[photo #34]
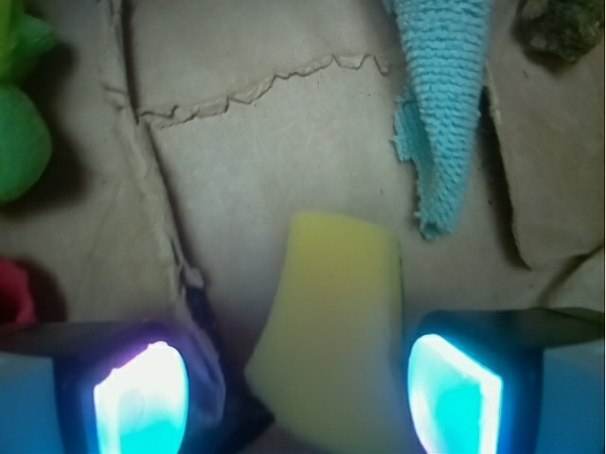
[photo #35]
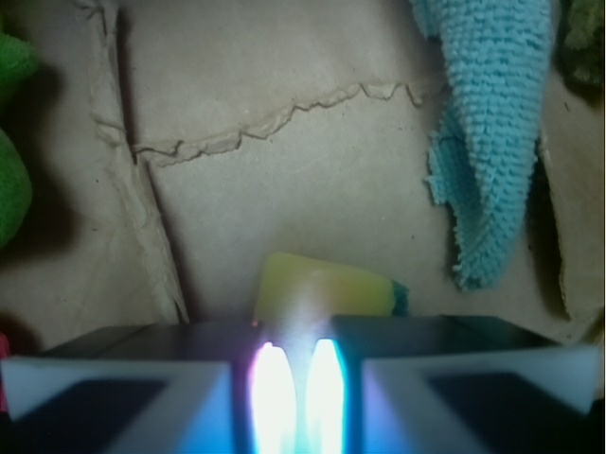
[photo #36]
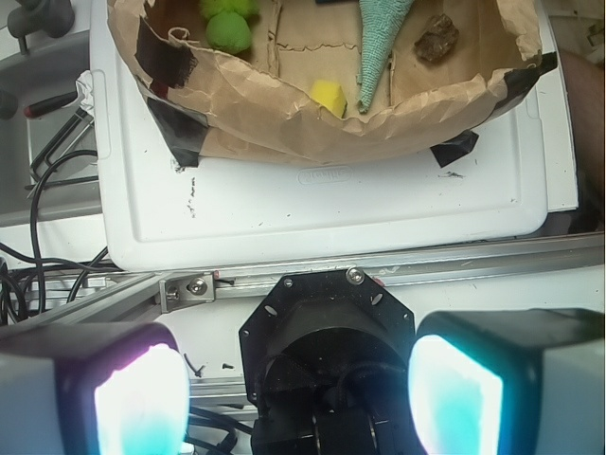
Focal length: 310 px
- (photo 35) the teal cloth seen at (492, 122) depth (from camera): 6.3cm
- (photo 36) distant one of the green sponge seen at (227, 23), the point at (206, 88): the green sponge seen at (227, 23)
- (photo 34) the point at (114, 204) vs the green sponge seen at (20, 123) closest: the green sponge seen at (20, 123)
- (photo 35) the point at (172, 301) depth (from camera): 7.5cm
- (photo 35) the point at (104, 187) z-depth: 8.0cm
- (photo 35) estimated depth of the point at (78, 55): 7.8cm
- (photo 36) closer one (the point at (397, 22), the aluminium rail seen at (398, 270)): the point at (397, 22)
